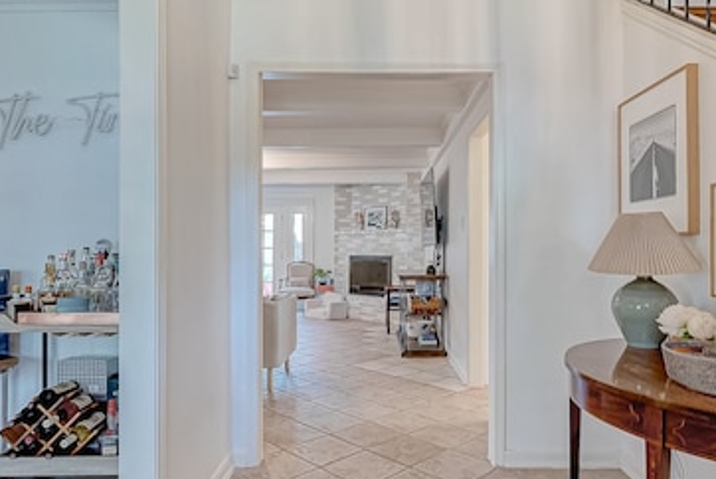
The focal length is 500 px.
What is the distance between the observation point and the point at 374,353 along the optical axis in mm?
5723

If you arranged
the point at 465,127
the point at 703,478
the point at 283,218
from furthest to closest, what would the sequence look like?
the point at 283,218 → the point at 465,127 → the point at 703,478

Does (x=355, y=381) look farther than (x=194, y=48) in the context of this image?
Yes

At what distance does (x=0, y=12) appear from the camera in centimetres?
275

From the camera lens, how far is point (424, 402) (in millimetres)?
3786

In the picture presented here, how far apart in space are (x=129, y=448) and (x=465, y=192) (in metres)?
3.38

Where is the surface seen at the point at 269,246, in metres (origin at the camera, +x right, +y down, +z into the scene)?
(-1.83, 0.15, 10.60)

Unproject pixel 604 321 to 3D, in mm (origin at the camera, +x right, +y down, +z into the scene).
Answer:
(1331, 443, 2609)

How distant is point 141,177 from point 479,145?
3.12 meters

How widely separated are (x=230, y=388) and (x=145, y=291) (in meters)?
1.07

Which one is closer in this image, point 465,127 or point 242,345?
point 242,345

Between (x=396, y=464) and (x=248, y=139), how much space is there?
6.31ft

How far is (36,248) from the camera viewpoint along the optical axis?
273 centimetres

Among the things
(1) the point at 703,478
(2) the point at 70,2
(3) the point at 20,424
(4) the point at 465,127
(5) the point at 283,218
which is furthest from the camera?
(5) the point at 283,218

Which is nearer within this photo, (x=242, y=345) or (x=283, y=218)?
(x=242, y=345)

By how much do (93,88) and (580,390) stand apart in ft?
9.05

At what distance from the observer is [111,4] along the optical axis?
2.73 metres

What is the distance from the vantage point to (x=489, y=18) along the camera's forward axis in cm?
267

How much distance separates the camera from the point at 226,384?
256cm

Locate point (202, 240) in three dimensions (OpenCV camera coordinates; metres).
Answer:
(-0.69, 0.01, 2.26)

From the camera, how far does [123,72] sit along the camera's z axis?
5.84 ft

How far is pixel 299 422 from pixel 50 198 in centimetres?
203

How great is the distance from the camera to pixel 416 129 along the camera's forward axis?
5.52 meters
